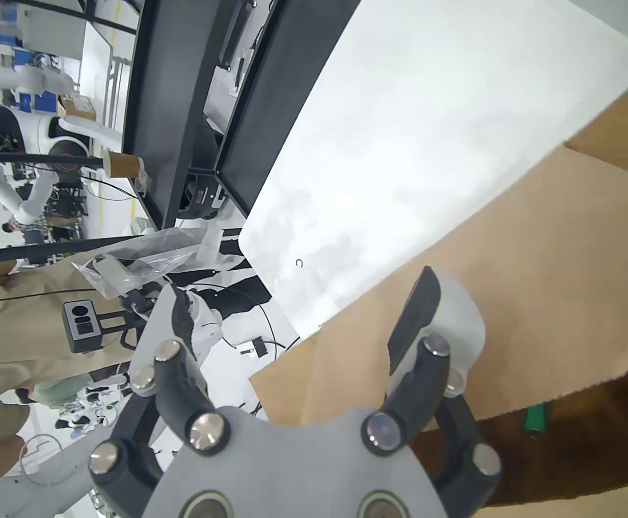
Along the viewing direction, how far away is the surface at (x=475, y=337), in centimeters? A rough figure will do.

8cm

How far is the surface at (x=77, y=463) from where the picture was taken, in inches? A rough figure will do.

15in

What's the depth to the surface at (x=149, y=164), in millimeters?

645mm

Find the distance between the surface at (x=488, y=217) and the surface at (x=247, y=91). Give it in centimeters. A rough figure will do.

95cm

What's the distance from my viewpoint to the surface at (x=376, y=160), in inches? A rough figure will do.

14in

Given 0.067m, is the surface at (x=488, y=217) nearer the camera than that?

no

